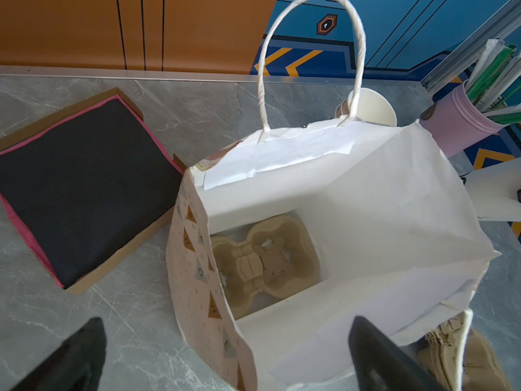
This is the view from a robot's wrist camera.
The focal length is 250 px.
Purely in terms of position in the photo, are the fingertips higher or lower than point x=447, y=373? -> Higher
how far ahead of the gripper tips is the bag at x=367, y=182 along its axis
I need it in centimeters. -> 19.2 centimetres
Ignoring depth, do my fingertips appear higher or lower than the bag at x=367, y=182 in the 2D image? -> Lower
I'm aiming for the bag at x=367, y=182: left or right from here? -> Right
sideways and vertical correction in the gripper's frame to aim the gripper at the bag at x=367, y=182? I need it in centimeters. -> Right 15.3 centimetres / down 3.5 centimetres
